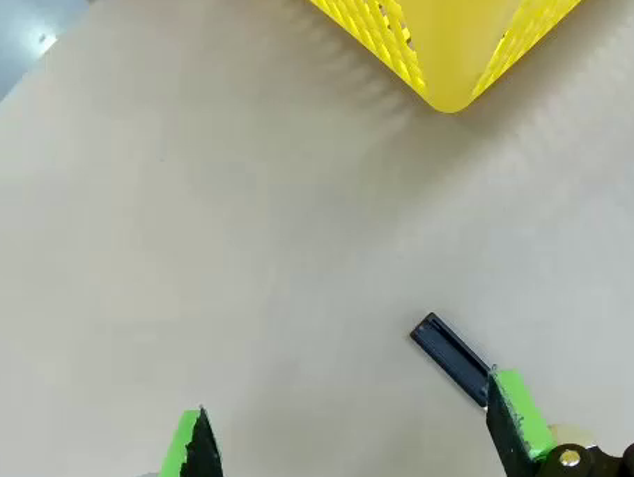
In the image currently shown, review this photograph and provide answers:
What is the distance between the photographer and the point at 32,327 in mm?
281

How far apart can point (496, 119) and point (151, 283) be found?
20.5 centimetres

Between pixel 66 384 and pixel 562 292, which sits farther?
pixel 66 384

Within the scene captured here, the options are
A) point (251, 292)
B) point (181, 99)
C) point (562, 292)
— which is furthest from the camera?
point (181, 99)

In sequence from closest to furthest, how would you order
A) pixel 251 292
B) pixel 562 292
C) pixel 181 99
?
pixel 562 292 → pixel 251 292 → pixel 181 99

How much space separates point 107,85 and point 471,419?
0.286m

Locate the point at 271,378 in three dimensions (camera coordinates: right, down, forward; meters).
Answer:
(-0.023, 0.071, 0.250)

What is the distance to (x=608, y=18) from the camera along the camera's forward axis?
9.44 inches

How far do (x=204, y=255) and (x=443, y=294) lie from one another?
4.95 inches

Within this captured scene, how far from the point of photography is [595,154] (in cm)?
23.3

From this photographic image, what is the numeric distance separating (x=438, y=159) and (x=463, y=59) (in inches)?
3.36

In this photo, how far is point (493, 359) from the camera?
0.757 feet

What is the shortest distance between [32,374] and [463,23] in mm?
304

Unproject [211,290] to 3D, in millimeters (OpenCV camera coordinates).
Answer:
(-56, 28, 261)

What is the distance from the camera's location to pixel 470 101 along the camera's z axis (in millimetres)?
230

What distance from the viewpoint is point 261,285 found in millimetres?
257

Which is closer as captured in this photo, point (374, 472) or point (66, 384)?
point (374, 472)

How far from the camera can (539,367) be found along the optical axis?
0.741ft

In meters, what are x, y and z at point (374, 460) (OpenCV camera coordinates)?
(0.029, 0.111, 0.234)

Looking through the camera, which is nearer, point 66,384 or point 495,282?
point 495,282

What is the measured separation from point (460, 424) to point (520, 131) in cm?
15.0

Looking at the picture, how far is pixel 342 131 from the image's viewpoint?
259 mm

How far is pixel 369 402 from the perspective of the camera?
0.784 feet
